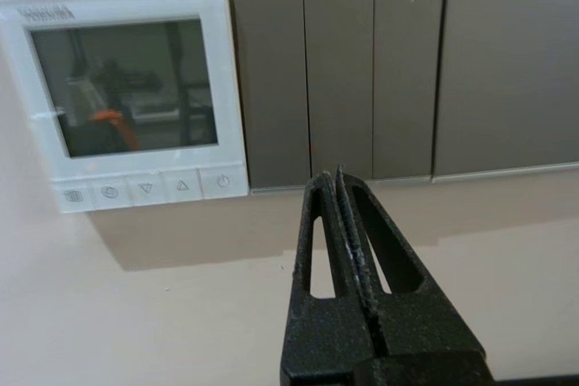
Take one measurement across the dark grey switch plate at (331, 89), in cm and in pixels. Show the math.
Actual size ≈ 2.7 cm
Edge pixels: (308, 89), (372, 89)
Size in pixels = 372 − 308 = 64 px
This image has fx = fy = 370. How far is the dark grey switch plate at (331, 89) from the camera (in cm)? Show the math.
Depth = focal length × actual size / size in pixels = 370 × 2.7 / 64 = 15.6 cm
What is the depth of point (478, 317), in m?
0.227
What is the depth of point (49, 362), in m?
0.207
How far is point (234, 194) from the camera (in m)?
0.160
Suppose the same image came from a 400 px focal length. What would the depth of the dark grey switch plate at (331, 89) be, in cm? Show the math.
Depth = focal length × actual size / size in pixels = 400 × 2.7 / 64 = 16.9 cm
